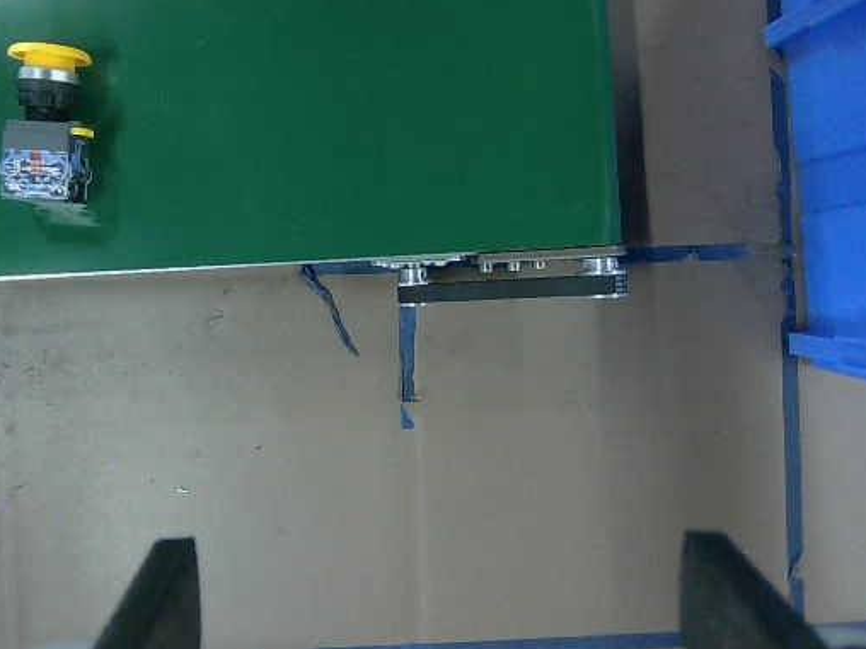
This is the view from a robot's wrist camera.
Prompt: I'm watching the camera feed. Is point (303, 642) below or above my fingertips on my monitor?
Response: Below.

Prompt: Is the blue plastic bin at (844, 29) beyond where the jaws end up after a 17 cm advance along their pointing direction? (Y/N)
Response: Y.

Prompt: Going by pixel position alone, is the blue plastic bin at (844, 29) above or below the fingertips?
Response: Above.

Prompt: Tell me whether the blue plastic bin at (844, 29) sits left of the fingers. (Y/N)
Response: N.

